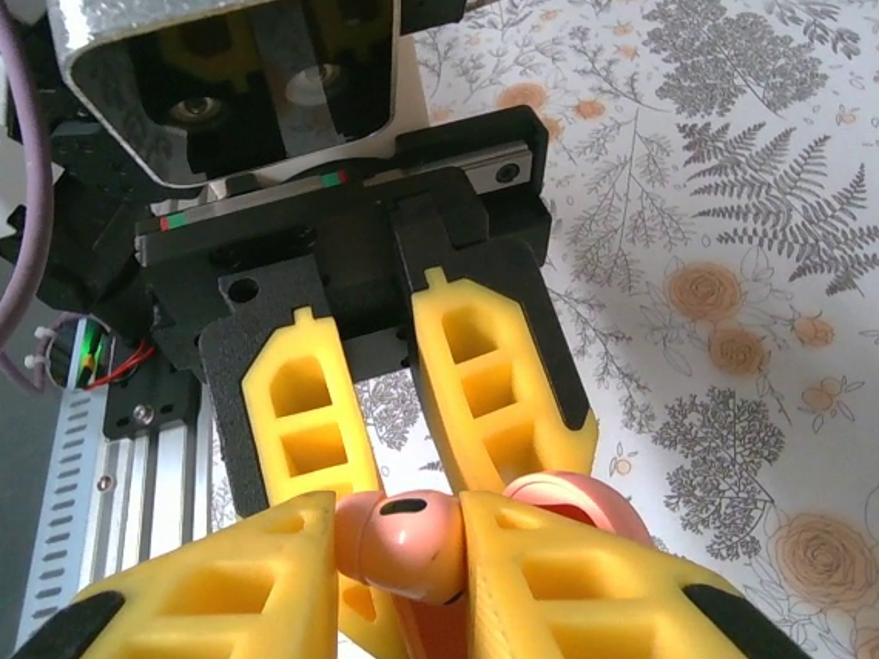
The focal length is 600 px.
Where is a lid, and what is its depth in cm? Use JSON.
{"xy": [589, 506], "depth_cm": 8.3}
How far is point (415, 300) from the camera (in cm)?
11.6
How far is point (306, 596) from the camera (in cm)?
6.3
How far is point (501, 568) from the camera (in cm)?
6.7
